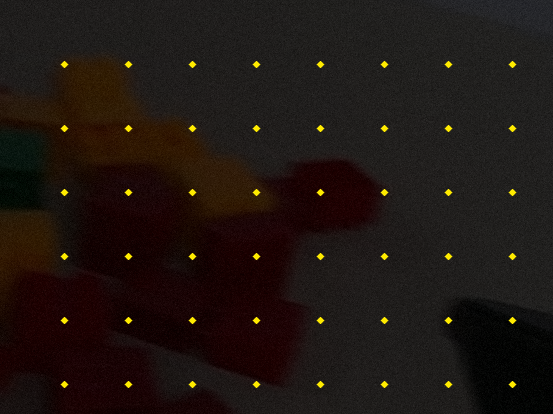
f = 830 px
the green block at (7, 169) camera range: 32 centimeters
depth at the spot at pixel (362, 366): 30 centimeters
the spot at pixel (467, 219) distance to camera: 41 centimeters
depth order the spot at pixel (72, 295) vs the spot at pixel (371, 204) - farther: the spot at pixel (371, 204)
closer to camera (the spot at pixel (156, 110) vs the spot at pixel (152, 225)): the spot at pixel (152, 225)
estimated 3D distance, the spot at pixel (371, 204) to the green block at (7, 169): 16 centimeters
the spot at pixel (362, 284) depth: 35 centimeters
